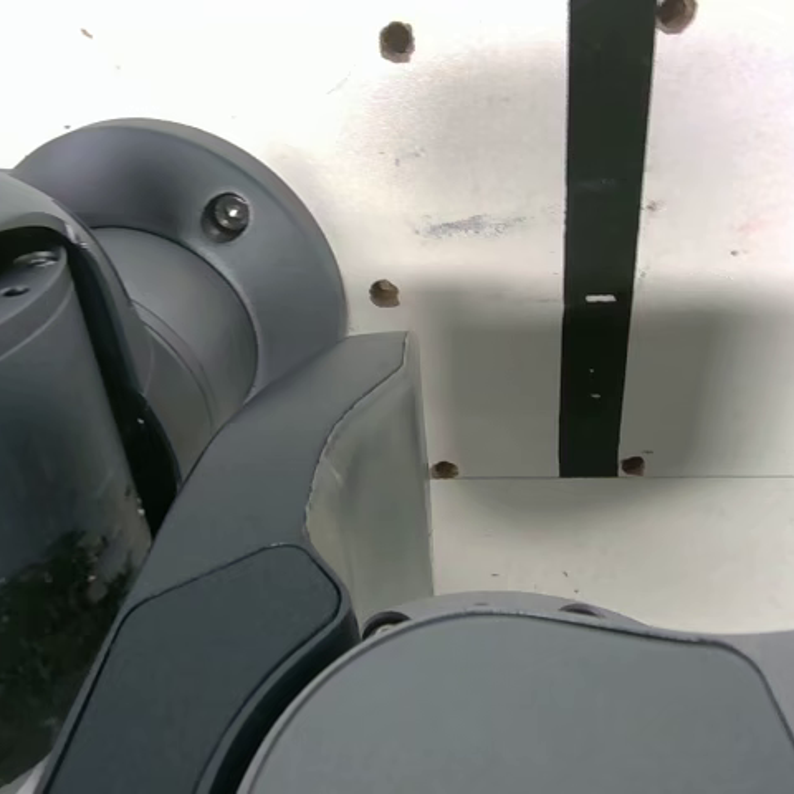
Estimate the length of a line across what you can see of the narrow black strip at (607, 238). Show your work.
Physical size: about 2.0 cm
Edges: (564, 237), (637, 239)
Size in pixels = sqrt((637 - 564)^2 + (239 - 237)^2) = 73 px
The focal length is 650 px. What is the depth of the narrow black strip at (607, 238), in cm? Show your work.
Depth = focal length * physical size / size in pixels = 650 * 2.0 / 73 = 17.8 cm
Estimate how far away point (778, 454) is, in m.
0.212
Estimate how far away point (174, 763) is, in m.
0.056
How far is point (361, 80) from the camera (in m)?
0.159
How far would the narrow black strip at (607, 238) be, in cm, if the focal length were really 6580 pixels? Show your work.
Depth = focal length * physical size / size in pixels = 6580 * 2.0 / 73 = 180.3 cm
